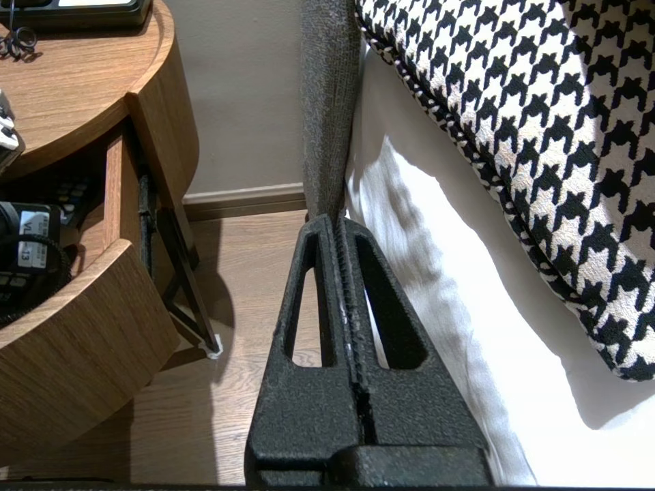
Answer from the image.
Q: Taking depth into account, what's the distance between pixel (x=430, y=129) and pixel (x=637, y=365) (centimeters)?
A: 19.8 centimeters.
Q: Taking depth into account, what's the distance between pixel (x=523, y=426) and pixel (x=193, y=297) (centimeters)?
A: 57.6 centimeters.
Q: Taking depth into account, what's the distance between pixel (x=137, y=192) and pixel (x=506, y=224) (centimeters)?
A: 32.0 centimeters.
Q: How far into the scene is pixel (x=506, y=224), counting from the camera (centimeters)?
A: 27.8 centimeters.
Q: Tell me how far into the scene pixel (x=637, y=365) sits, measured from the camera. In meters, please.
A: 0.209 meters.
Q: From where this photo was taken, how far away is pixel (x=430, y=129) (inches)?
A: 13.1 inches.
